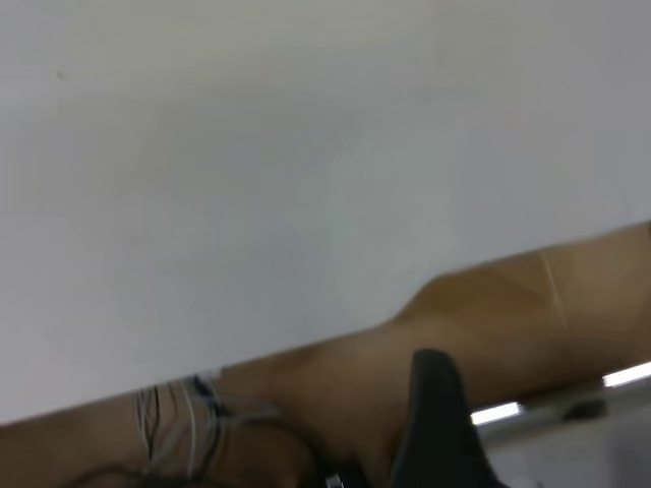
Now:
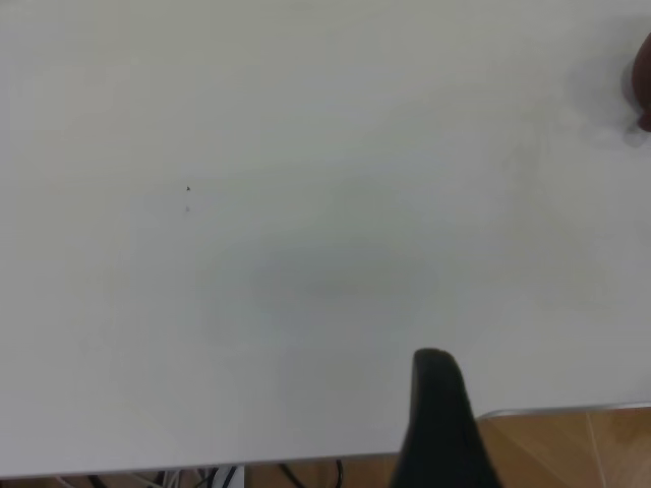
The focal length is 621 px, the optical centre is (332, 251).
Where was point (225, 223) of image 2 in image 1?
[116, 118]
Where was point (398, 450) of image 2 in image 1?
on the gripper
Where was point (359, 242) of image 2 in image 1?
[274, 116]
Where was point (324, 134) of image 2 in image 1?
out of view
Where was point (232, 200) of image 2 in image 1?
[118, 89]
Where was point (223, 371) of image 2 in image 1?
[155, 286]
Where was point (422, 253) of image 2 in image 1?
[346, 117]
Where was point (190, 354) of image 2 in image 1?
[114, 274]
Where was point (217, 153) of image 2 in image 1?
[85, 31]
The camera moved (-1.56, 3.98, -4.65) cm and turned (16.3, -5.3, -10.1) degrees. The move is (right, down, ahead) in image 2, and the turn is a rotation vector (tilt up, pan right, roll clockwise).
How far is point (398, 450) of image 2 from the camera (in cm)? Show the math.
Match in image 1: it moves with the camera, so can't triangulate
Estimated depth ≈ 9.0 cm
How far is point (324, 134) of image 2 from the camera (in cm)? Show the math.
Match in image 1: out of view, so can't triangulate
Estimated depth ≈ 58.0 cm
